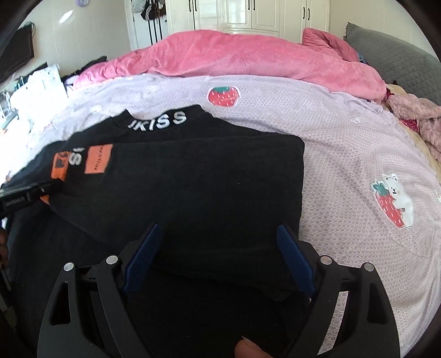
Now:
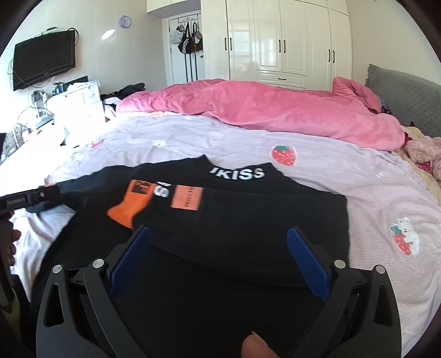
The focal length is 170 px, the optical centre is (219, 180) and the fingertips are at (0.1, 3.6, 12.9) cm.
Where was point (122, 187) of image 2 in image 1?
[50, 164]
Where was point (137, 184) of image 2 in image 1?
[58, 158]
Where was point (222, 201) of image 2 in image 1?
[128, 156]
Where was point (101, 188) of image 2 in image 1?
[37, 169]
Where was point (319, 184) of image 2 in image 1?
[264, 124]
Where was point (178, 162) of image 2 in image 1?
[101, 123]
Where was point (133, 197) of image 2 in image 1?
[56, 173]
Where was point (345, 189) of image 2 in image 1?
[303, 130]
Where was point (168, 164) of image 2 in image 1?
[93, 128]
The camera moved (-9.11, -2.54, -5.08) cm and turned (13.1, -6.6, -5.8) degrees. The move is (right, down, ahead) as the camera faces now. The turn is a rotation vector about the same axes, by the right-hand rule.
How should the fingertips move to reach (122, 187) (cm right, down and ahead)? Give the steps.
Match in image 1: (50, 164)
Lens distortion: too large to triangulate
Depth ≈ 26.4 cm
Right of the camera ≈ -17.0 cm
Down from the camera ≈ 1.2 cm
Offset = (right, down, depth) − fingertips = (-17.0, 1.2, 26.4) − (0.1, 3.6, 12.9) = (-17.1, -2.4, 13.5) cm
Between the fingers? no
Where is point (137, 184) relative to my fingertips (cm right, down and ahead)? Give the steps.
Match in image 1: (58, 158)
Lens distortion: too large to triangulate
Depth ≈ 26.2 cm
Right of the camera ≈ -13.8 cm
Down from the camera ≈ 0.6 cm
Offset = (right, down, depth) − fingertips = (-13.8, 0.6, 26.2) − (0.1, 3.6, 12.9) = (-13.9, -3.0, 13.3) cm
Between the fingers? no
